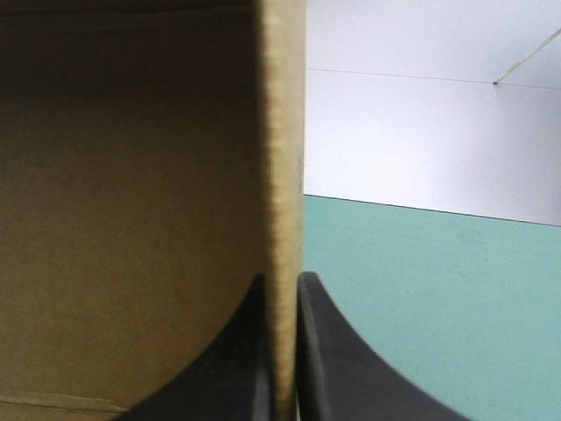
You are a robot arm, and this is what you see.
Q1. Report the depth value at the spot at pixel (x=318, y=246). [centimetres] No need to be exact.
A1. The camera is 58 centimetres from the spot at pixel (x=318, y=246).

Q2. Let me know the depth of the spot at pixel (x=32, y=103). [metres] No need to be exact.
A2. Somewhere near 0.17 metres.

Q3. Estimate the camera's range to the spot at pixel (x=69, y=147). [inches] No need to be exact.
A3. It's roughly 7 inches from the lens.

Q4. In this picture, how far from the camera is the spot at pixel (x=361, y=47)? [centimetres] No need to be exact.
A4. Estimated at 96 centimetres.

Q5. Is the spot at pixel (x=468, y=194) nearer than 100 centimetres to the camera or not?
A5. yes

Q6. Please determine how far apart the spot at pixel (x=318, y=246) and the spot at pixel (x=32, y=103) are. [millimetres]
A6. About 450 millimetres, straight-line.

